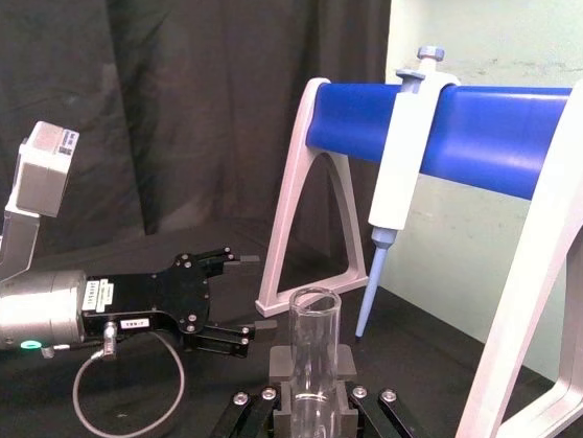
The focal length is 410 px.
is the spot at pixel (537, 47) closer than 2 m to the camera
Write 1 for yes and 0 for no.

1

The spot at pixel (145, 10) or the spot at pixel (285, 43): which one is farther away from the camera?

the spot at pixel (285, 43)

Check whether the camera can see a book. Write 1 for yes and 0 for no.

0

